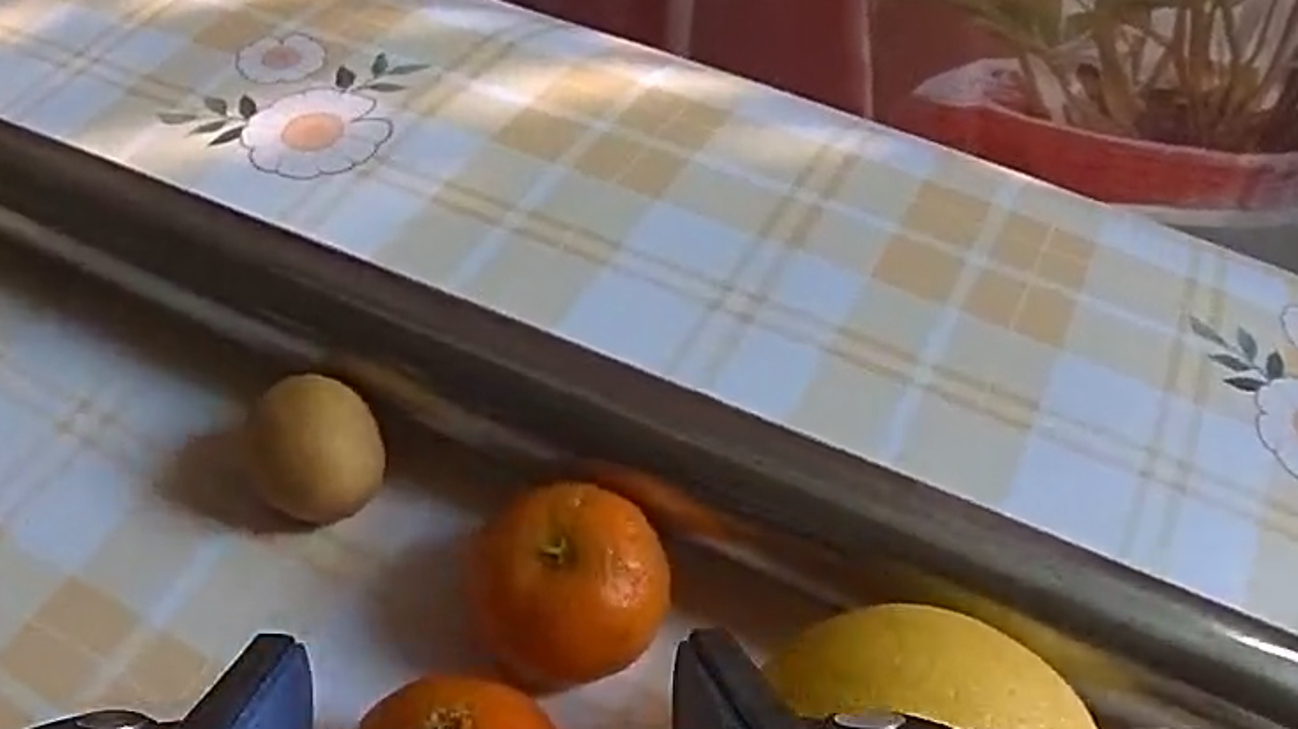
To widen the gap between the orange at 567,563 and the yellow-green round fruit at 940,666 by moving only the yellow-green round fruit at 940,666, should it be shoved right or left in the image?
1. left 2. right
2.
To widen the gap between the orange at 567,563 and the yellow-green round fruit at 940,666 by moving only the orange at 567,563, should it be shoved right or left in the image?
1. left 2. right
1.
